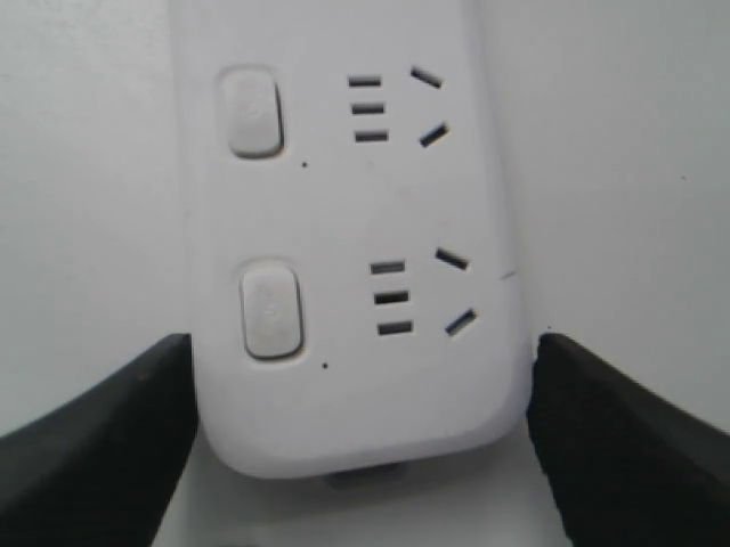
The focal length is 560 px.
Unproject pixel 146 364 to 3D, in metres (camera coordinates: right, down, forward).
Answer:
(-0.039, 0.021, 0.101)

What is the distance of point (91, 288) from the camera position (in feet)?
0.449

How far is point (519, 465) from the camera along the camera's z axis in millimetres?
147

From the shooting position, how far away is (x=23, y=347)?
132 mm

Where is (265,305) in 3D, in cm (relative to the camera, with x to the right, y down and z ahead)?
(-1.9, 1.1, 11.1)

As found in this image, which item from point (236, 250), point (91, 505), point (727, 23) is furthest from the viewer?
point (727, 23)

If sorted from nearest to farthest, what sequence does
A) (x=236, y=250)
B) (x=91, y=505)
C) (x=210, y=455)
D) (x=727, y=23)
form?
(x=91, y=505), (x=236, y=250), (x=210, y=455), (x=727, y=23)

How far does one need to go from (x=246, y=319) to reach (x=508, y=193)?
0.088 m

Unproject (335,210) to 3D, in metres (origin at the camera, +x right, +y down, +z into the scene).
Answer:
(-0.006, -0.008, 0.118)

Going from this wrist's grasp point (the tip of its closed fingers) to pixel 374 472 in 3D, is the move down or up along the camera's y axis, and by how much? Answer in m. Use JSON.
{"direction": "down", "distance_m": 0.024}

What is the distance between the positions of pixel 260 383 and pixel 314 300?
19 millimetres

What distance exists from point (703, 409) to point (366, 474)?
9.8 cm

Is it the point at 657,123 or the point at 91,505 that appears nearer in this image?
the point at 91,505

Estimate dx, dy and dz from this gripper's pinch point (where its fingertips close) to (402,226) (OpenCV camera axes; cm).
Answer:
(0.7, -3.7, 0.0)

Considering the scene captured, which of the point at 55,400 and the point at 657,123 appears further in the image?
the point at 657,123

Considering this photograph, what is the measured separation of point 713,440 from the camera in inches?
3.03

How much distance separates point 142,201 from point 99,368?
0.042 m

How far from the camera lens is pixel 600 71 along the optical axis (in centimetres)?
17.6

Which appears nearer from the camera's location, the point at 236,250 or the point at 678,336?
the point at 236,250

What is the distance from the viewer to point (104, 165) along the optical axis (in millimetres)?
143

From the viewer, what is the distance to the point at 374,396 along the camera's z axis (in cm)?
11.2

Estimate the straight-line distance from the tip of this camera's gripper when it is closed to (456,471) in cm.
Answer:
4.2

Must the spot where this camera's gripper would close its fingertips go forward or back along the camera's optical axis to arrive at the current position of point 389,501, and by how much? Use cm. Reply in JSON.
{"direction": "forward", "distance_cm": 2.0}

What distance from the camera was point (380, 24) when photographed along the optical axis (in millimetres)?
129

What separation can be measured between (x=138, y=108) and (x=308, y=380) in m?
0.087

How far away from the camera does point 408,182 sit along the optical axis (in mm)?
122

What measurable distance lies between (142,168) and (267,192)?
47 millimetres
